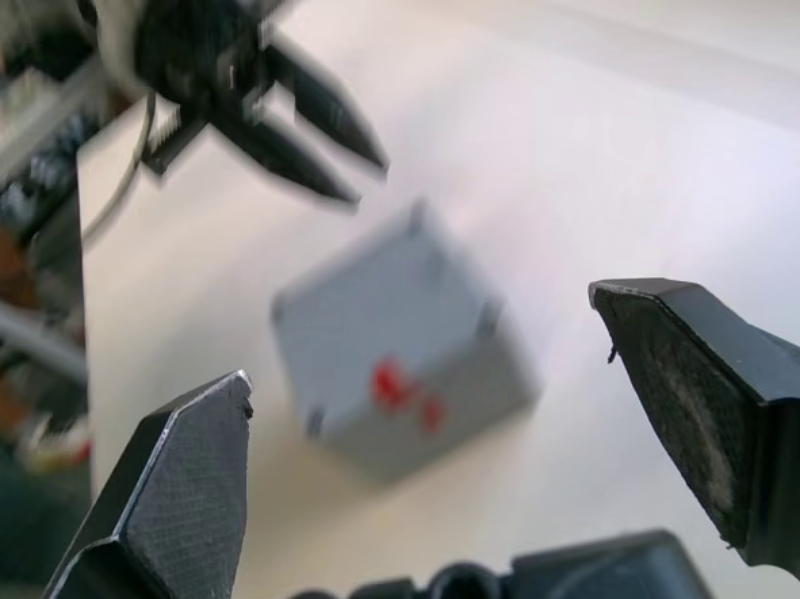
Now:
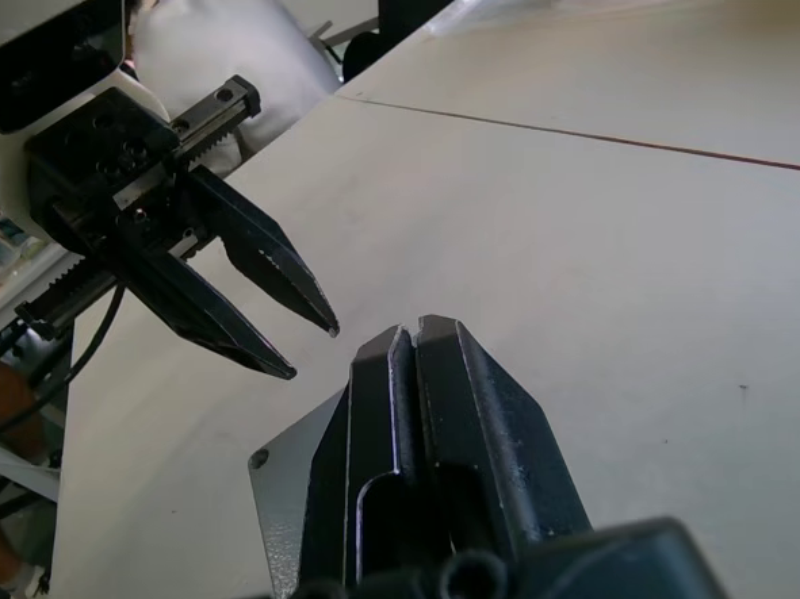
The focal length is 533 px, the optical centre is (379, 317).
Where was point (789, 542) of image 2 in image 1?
hidden
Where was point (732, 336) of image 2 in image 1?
[668, 245]
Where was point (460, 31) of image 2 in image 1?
out of view
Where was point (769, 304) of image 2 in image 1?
[704, 222]
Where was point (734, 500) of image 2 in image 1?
hidden
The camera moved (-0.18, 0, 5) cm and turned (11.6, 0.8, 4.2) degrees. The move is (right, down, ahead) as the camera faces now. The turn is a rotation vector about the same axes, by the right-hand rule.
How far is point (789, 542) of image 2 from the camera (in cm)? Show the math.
Match in image 1: hidden, so can't triangulate
Depth by eye ≈ 13.4 cm
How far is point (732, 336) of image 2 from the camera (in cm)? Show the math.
Match in image 1: (668, 245)
Lens distortion: small
With the camera's turn undone = (668, 245) rotated by (-11.6, -0.8, -4.2) degrees = (653, 333)
Shift in x = 653 − 732 = -79 px
Pixels from centre = 653 − 379 = 274 px
Depth = (focal length × move right − pixels from centre × move ahead) / shift = (533 × (-0.18) − 274 × 5) / (-79) = (-95.94 − 1370) / (-79) = -1465.94 / (-79) = 18.6 cm
